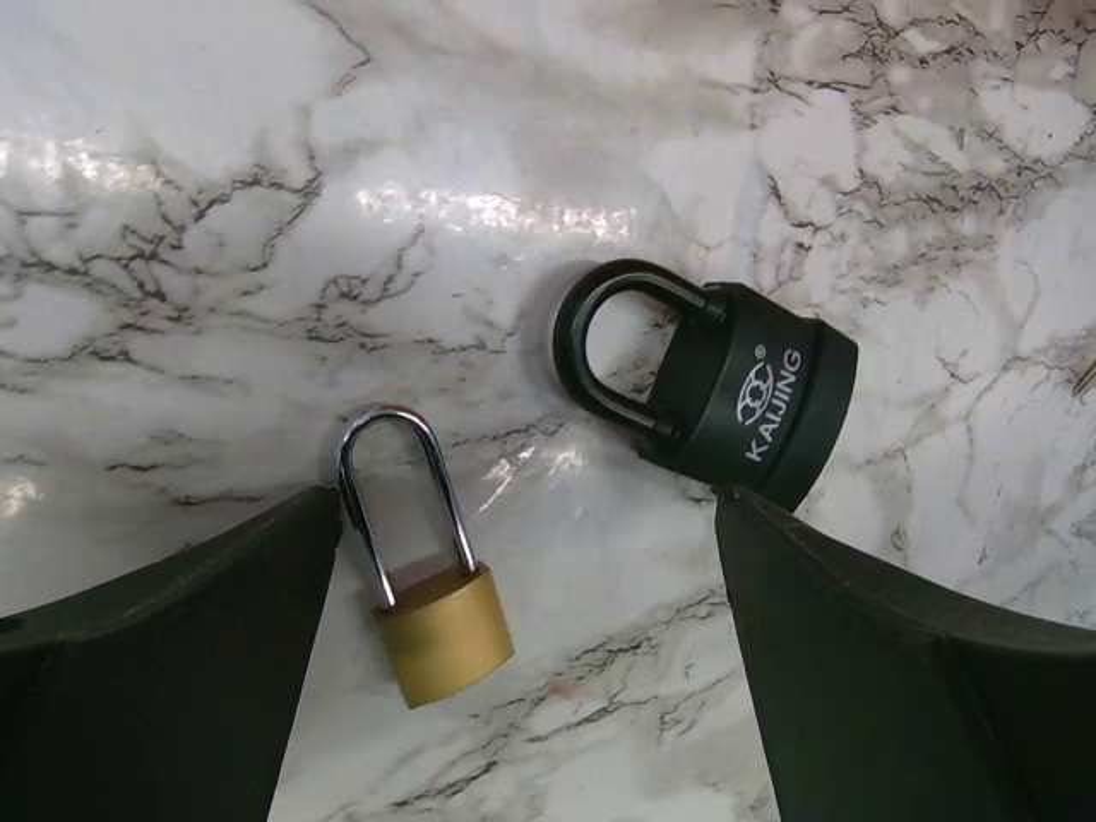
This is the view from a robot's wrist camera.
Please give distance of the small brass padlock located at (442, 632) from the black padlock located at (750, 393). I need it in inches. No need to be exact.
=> 4
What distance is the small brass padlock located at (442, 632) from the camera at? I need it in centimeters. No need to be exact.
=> 16
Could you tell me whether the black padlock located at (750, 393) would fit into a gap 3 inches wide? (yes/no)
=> yes
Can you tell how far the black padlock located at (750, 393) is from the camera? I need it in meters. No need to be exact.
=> 0.17
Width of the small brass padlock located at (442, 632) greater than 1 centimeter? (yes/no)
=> yes
